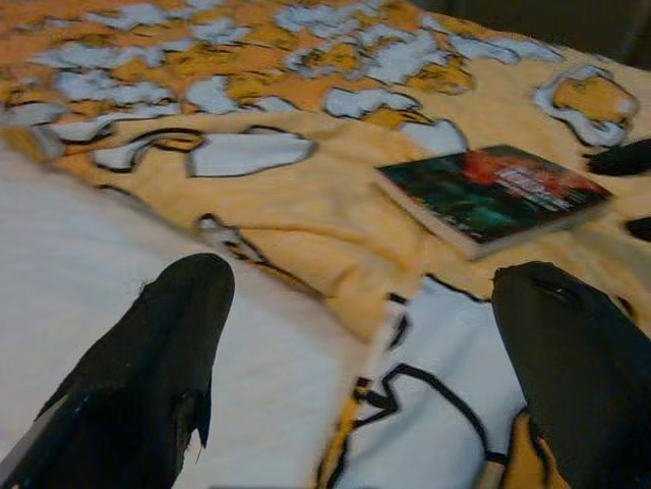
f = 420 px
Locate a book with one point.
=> (x=488, y=194)
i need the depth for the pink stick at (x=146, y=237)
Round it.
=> pink stick not visible
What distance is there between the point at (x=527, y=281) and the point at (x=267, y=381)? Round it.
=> 23 cm
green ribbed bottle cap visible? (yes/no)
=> no
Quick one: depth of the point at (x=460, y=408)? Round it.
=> 24 cm
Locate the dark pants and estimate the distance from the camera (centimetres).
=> not in frame
